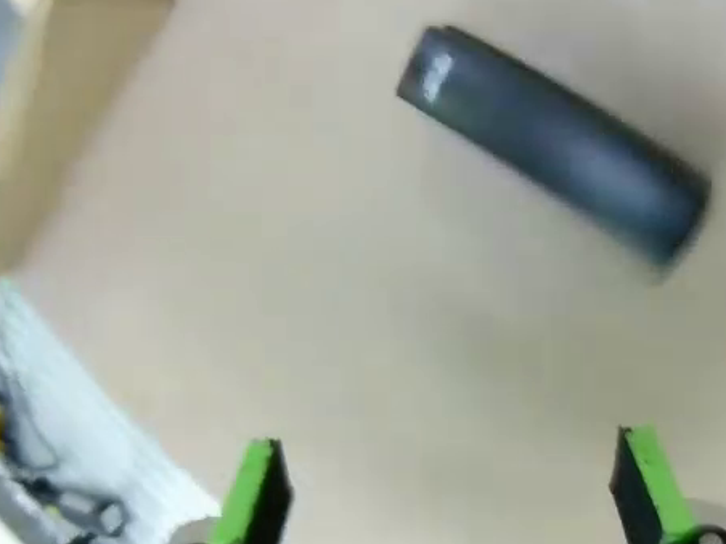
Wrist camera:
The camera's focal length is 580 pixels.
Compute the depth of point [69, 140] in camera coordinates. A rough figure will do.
about 30 cm

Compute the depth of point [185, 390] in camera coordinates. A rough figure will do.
about 34 cm

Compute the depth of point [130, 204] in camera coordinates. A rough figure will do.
about 31 cm

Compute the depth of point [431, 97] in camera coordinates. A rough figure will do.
about 19 cm

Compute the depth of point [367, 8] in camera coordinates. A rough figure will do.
about 23 cm

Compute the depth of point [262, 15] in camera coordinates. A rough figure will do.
about 25 cm

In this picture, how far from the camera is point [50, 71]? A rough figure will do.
about 24 cm

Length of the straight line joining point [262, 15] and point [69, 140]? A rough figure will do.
about 14 cm

